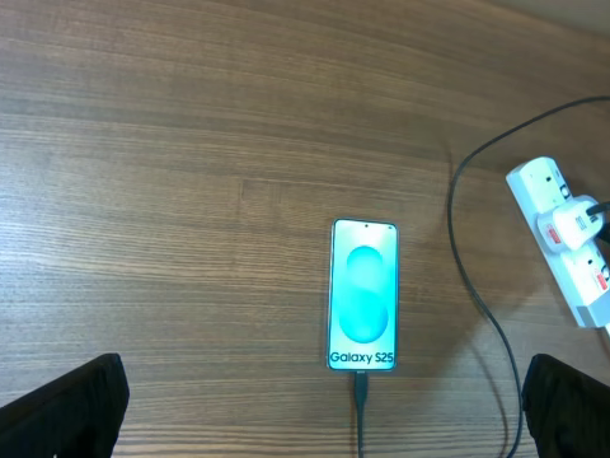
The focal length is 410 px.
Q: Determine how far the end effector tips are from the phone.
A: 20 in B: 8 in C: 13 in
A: C
